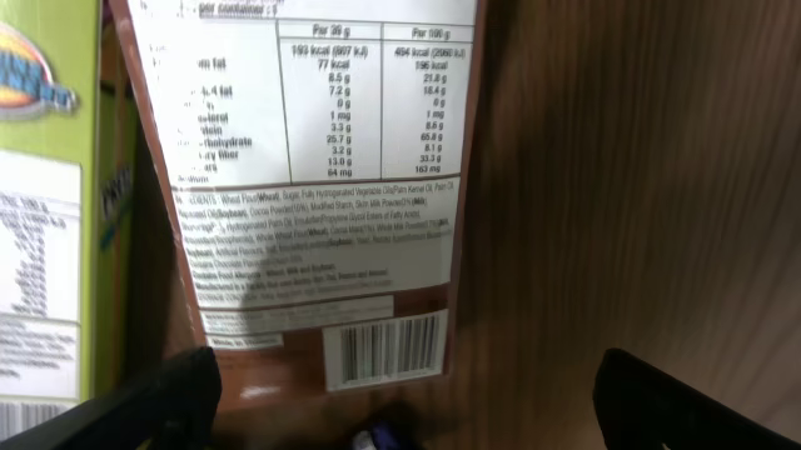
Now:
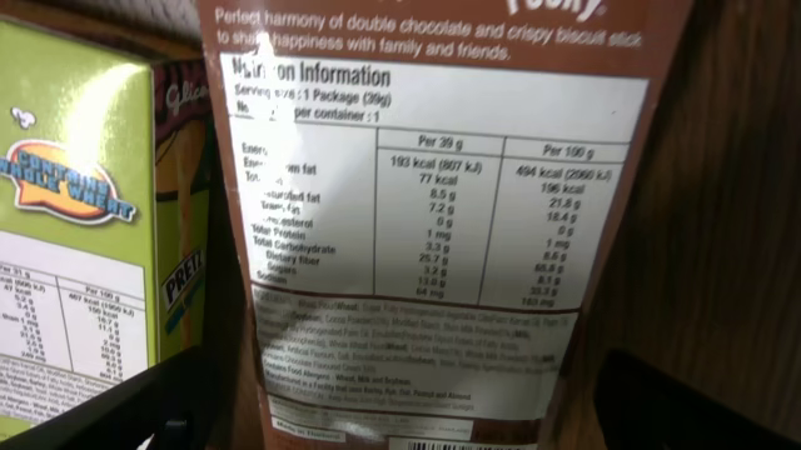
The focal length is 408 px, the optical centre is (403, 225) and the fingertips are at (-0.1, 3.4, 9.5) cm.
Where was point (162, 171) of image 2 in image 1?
[106, 57]
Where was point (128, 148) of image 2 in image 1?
[68, 21]
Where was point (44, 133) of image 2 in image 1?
out of view
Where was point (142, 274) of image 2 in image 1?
[78, 174]
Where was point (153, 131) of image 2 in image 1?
[99, 6]
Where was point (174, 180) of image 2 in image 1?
[114, 73]
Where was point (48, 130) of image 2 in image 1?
out of view
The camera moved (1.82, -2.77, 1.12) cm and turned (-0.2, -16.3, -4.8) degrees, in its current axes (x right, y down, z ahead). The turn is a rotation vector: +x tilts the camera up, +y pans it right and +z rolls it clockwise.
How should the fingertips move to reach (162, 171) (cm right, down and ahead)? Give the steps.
Match in image 1: (106, 57)
Lens distortion: small
Corrected for the turn = (106, 57) rotated by (0.2, 16.3, 4.8) degrees = (268, 62)
Disparity in y = 62 - 171 = -109 px
Pixels from centre = 62 - 225 = -163 px
Depth = (focal length * move down - pixels from centre * move ahead) / disparity = (408 * (-2.77) - (-163) * 1.12) / (-109) = (-1130.16 - (-182.56)) / (-109) = -947.6 / (-109) = 8.7 cm
Right of the camera = (x - centre x) * depth / focal length = (162 - 403) * 8.7 / 408 = -5.1 cm
Down from the camera = (y - centre y) * depth / focal length = (171 - 225) * 8.7 / 408 = -1.2 cm
Offset = (right, down, depth) - fingertips = (-5.1, -1.2, 8.7) - (-0.1, 3.4, 9.5) = (-5.0, -4.6, -0.8) cm
Between the fingers? no
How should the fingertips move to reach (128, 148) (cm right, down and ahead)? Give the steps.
Match in image 1: (68, 21)
Lens distortion: small
Corrected for the turn = (68, 21) rotated by (0.2, 16.3, 4.8) degrees = (243, 32)
Disparity in y = 32 - 148 = -116 px
Pixels from centre = 32 - 225 = -193 px
Depth = (focal length * move down - pixels from centre * move ahead) / disparity = (408 * (-2.77) - (-193) * 1.12) / (-116) = (-1130.16 - (-216.16)) / (-116) = -914 / (-116) = 7.9 cm
Right of the camera = (x - centre x) * depth / focal length = (128 - 403) * 7.9 / 408 = -5.3 cm
Down from the camera = (y - centre y) * depth / focal length = (148 - 225) * 7.9 / 408 = -1.5 cm
Offset = (right, down, depth) - fingertips = (-5.3, -1.5, 7.9) - (-0.1, 3.4, 9.5) = (-5.2, -4.9, -1.6) cm
Between the fingers? no
